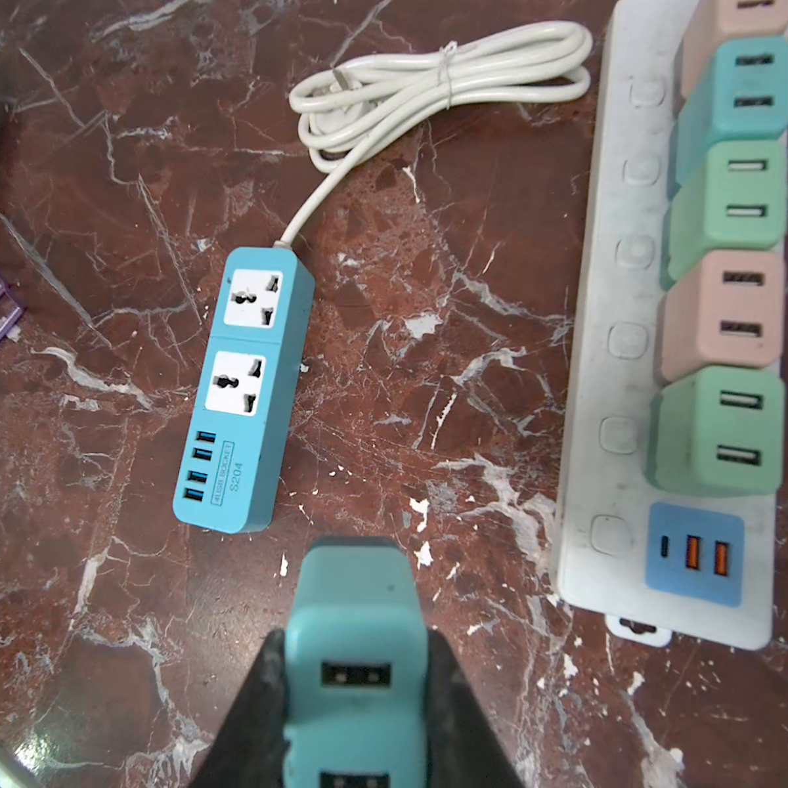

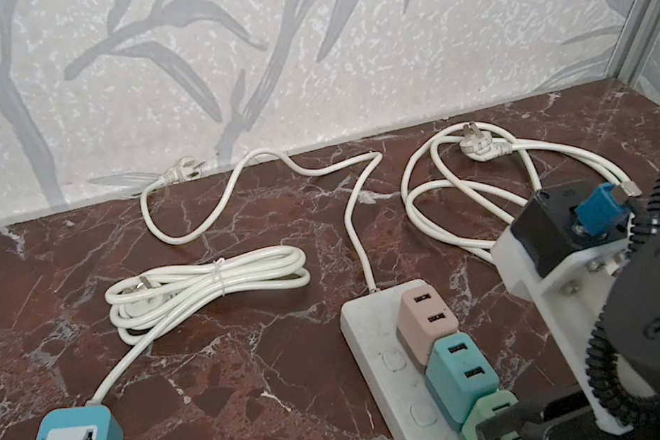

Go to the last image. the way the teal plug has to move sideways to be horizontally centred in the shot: left.
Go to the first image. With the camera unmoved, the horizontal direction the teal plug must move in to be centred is left.
